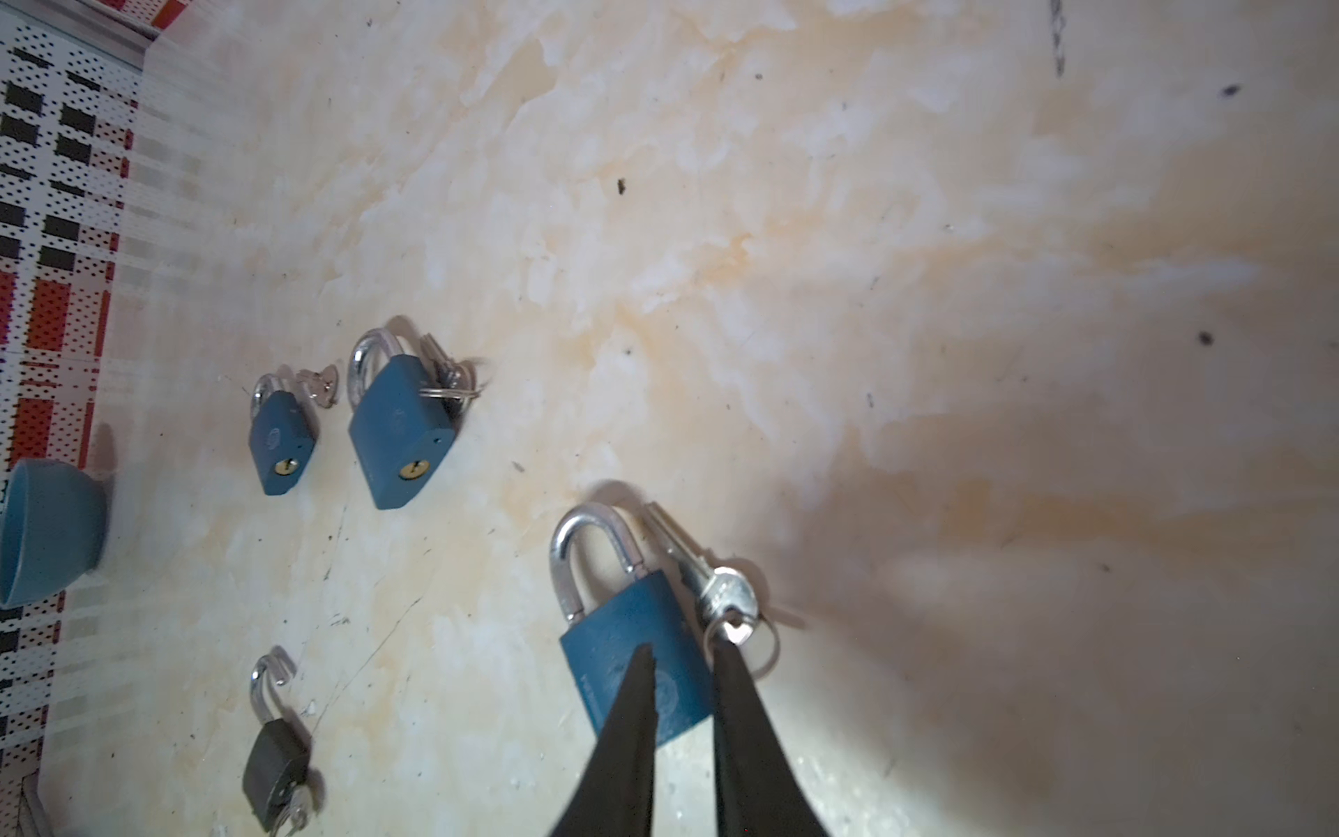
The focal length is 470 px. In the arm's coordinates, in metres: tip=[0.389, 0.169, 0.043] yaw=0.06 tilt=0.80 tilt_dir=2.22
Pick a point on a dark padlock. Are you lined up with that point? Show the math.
Dark padlock: at (639, 617)
Going straight down, the gripper lands at: (729, 639)
Offset right in the picture: about -0.020 m
Offset up in the picture: about 0.005 m
Picture right, in the arm's axes = (cos(yaw), sin(yaw)) = (cos(0.06), sin(0.06)) = (0.998, 0.060)
Picture up, in the arm's axes = (-sin(yaw), cos(yaw)) = (-0.060, 0.998)
Move = offset right * picture right + offset up * picture up = -0.020 * (0.998, 0.060) + 0.005 * (-0.060, 0.998) = (-0.020, 0.004) m
Target = tip + move = (0.389, 0.169) + (-0.020, 0.004) = (0.369, 0.173) m
Distance to move = sqrt((-0.020)^2 + 0.004^2) = 0.02040 m
Lined up (within 0.02 m)? 0.02040 >= 0.02, so no
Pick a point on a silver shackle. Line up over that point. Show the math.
Silver shackle: at (597, 515)
Going straight down, the gripper lands at: (729, 639)
Offset right in the picture: about -0.037 m
Offset up in the picture: about 0.029 m
Picture right, in the arm's axes = (cos(yaw), sin(yaw)) = (cos(0.06), sin(0.06)) = (0.998, 0.060)
Picture up, in the arm's axes = (-sin(yaw), cos(yaw)) = (-0.060, 0.998)
Move = offset right * picture right + offset up * picture up = -0.037 * (0.998, 0.060) + 0.029 * (-0.060, 0.998) = (-0.039, 0.027) m
Target = tip + move = (0.389, 0.169) + (-0.039, 0.027) = (0.350, 0.196) m
Distance to move = sqrt((-0.039)^2 + 0.027^2) = 0.047 m
Lined up before moving (within 0.02 m)? 0.047 >= 0.02, so no
